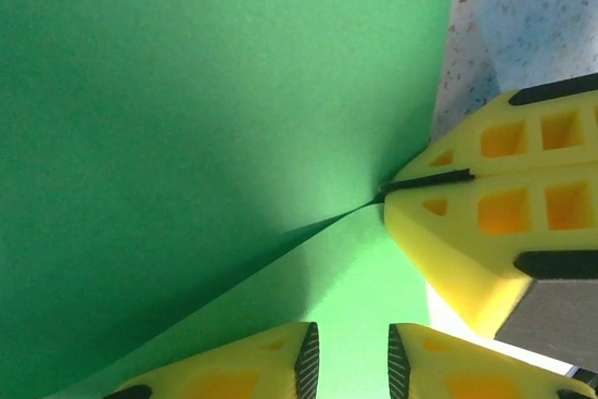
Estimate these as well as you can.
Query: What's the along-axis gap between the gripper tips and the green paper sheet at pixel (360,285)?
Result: 0.9 inches.
